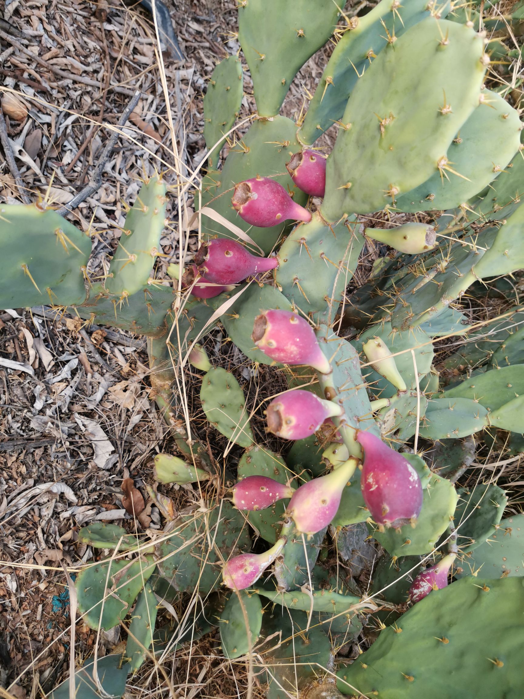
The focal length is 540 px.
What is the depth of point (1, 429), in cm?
56.3
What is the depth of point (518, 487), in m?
0.736
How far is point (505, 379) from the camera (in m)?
0.608
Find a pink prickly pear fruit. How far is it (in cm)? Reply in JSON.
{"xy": [388, 484], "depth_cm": 37.2}
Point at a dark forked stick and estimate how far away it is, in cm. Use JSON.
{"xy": [102, 160], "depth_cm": 63.8}
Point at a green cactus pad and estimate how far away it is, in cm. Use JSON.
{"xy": [401, 122], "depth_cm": 38.1}
